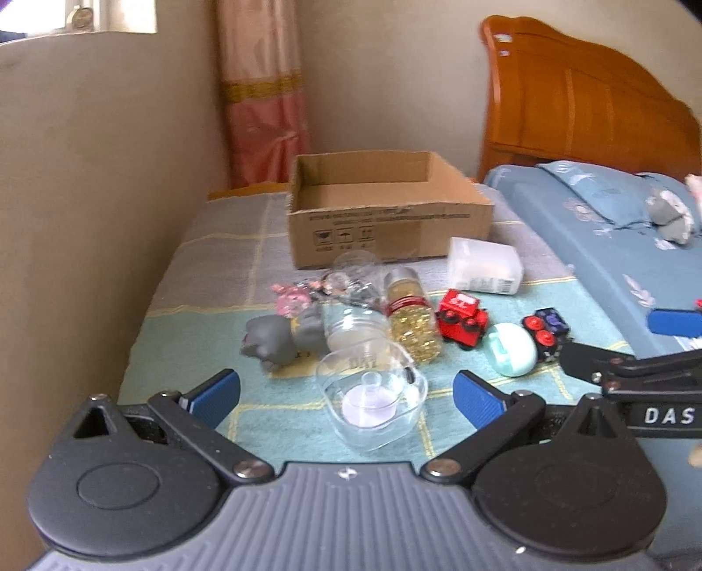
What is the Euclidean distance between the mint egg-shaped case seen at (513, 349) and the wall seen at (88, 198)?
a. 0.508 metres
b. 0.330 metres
a.
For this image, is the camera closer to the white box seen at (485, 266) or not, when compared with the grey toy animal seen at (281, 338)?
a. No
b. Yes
a.
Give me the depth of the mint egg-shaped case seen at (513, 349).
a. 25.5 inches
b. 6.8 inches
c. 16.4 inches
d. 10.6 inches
d.
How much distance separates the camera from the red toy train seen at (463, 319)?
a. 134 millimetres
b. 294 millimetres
b.
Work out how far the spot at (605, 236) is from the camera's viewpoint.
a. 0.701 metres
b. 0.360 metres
a.
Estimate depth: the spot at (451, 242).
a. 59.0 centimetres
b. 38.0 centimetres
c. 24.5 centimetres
b.
